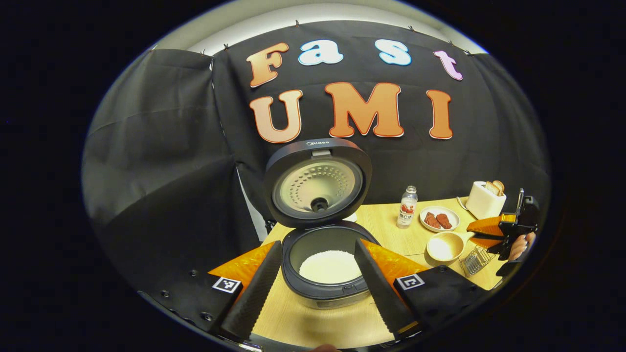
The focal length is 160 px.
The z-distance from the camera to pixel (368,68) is 0.526 m.
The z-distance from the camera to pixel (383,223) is 0.599 m.
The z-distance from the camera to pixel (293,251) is 0.335 m.
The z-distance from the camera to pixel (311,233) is 0.385 m.
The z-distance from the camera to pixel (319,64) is 0.589 m.
